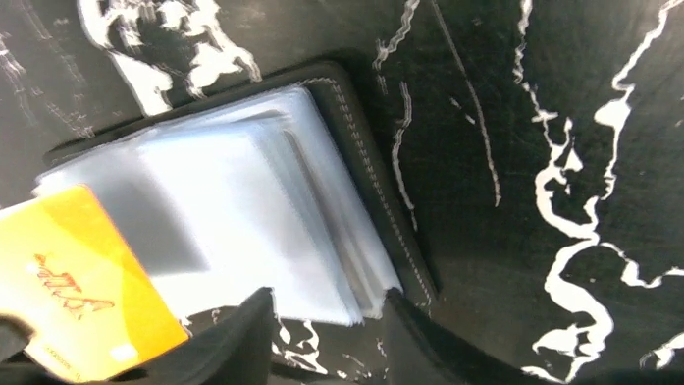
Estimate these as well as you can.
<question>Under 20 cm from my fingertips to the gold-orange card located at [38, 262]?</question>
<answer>yes</answer>
